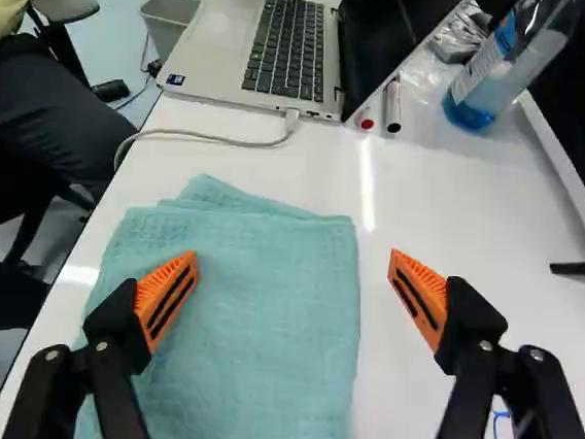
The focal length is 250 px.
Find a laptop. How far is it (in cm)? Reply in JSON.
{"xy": [262, 47], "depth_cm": 35.4}
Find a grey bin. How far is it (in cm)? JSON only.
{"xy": [168, 13], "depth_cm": 117.3}
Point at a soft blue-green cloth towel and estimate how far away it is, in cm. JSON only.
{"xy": [254, 362], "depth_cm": 15.5}
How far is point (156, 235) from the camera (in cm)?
19.0
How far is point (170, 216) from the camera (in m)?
0.20
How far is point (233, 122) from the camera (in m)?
0.28
